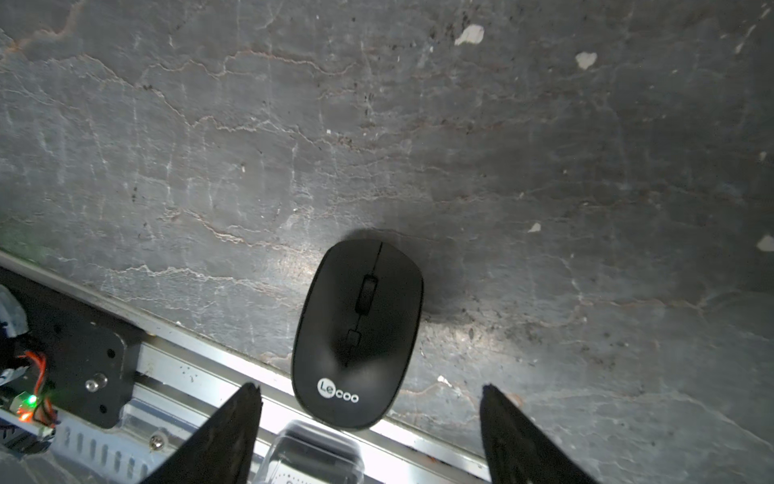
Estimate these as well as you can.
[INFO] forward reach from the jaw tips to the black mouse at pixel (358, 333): 3 centimetres
